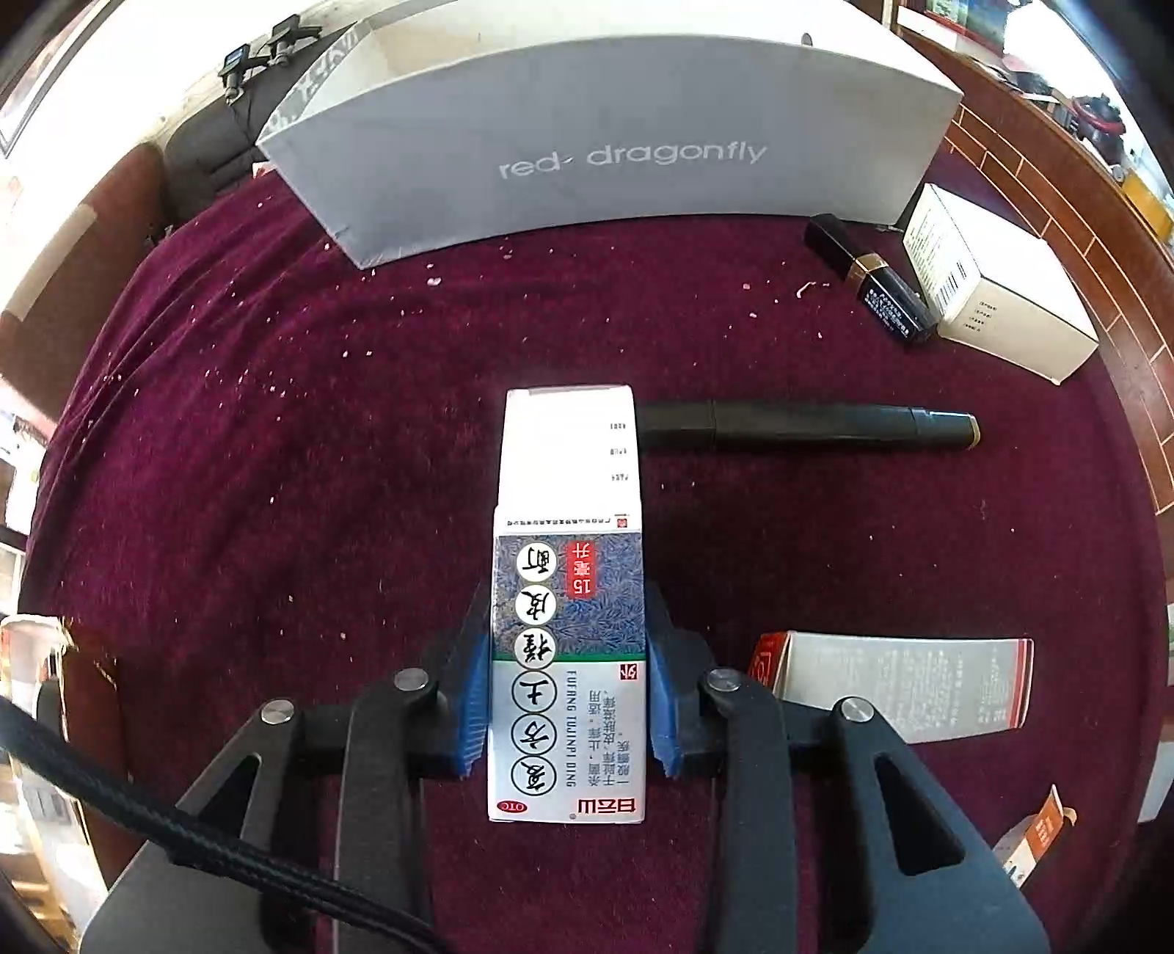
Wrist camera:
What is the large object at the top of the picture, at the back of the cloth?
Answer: An open grey box
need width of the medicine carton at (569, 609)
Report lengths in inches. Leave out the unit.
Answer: 1.3
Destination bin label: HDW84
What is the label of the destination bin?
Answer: HDW84
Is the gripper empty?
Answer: No, it is holding a small carton between its jaws.
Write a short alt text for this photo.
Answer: A gripper with blue pads holds a small medicine box over a dark maroon cloth, with other small boxes and a large grey box around it.
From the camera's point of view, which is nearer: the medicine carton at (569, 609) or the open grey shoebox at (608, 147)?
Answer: medicine carton
